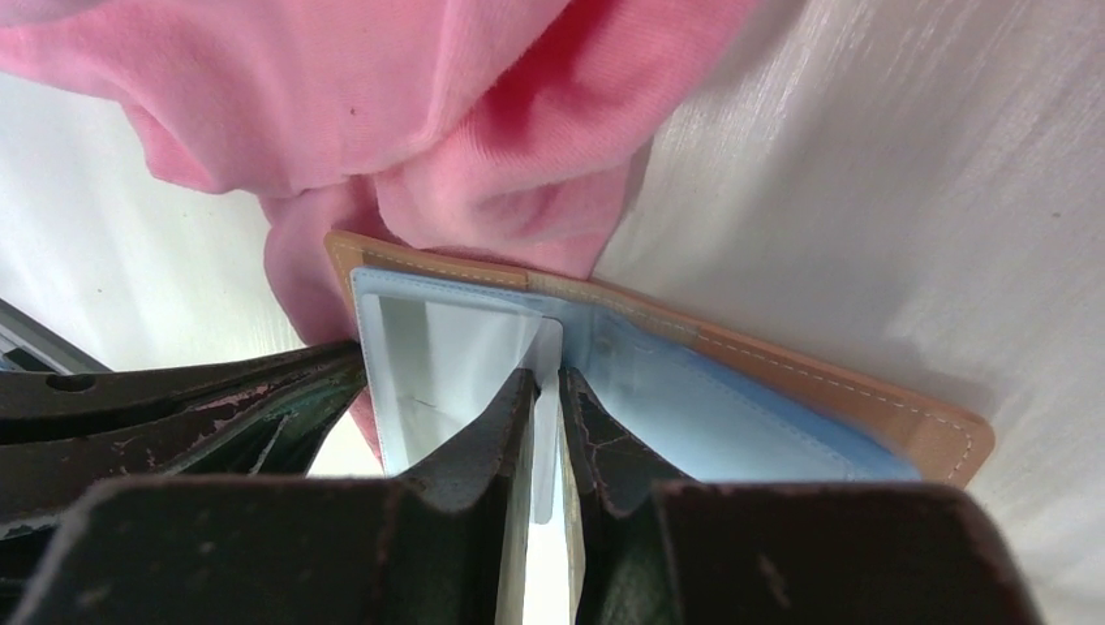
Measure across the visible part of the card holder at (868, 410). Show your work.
Actual span ≈ 16.0 cm
Edges: (329, 249), (972, 473)
Span in pixels = √((972 − 329)² + (473 − 249)²) = 681 px
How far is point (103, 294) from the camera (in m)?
0.281
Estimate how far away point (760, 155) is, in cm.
10.2
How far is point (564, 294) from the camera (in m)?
0.136
